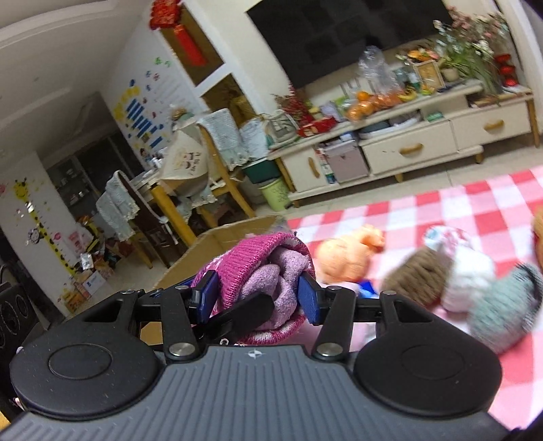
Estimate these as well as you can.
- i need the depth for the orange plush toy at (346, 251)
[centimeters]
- approx. 31.0 centimetres
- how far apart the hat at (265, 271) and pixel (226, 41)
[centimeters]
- approx. 183.2 centimetres
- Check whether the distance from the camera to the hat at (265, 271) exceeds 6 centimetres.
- yes
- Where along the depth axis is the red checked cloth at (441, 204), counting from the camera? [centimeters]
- approx. 32.5 centimetres
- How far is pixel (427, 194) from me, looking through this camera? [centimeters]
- approx. 36.5 centimetres
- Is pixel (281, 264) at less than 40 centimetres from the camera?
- yes
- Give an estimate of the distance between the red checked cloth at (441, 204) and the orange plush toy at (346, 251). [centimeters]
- approx. 19.2 centimetres
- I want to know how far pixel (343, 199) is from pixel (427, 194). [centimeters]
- approx. 105.2 centimetres
